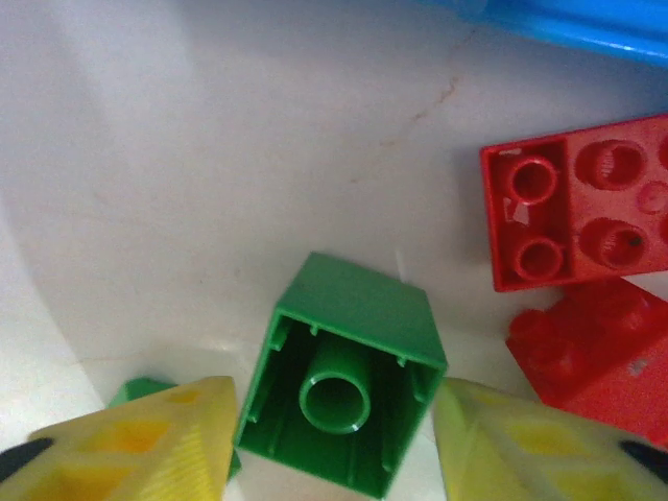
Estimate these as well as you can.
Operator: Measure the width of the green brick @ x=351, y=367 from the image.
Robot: 3.1 centimetres
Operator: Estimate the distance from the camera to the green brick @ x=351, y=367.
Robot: 7.7 centimetres
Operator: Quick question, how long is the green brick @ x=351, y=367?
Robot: 5.0 centimetres
